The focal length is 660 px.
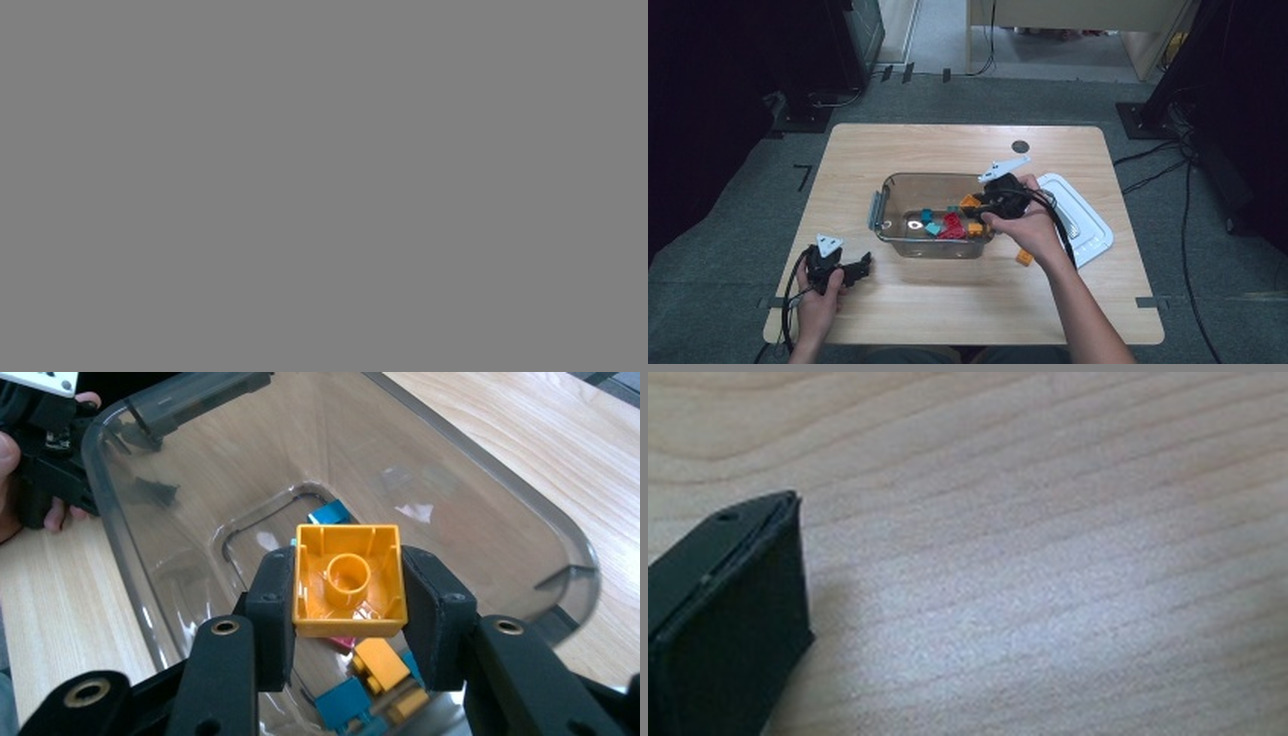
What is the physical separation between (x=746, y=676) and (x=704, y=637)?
11 mm

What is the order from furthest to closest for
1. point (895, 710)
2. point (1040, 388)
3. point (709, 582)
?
point (1040, 388) > point (895, 710) > point (709, 582)

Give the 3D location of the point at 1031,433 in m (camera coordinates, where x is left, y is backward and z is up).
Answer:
(-0.012, -0.116, 0.022)

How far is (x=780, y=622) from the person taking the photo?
8.6 centimetres

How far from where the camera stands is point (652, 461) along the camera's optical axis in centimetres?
11.9

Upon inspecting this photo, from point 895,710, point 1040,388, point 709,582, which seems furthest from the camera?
point 1040,388

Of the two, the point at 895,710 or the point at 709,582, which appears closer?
the point at 709,582

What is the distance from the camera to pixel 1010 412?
0.119m

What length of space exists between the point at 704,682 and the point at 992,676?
0.043 m

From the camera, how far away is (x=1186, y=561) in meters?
0.105

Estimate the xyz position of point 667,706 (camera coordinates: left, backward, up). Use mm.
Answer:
(28, -65, -14)

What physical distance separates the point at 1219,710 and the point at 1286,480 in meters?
0.042

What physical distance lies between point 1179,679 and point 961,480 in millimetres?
48

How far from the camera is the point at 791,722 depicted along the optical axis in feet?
0.328

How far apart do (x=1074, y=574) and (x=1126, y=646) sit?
0.55 inches

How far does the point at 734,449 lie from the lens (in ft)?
0.390

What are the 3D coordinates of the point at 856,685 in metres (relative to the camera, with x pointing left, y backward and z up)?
(0.016, -0.101, -0.019)

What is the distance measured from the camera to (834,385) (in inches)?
4.84

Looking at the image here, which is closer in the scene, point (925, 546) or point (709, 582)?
point (709, 582)

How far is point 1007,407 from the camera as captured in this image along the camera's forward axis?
0.119 m

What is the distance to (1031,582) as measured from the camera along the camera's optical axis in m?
0.106

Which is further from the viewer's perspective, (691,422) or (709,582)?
(691,422)
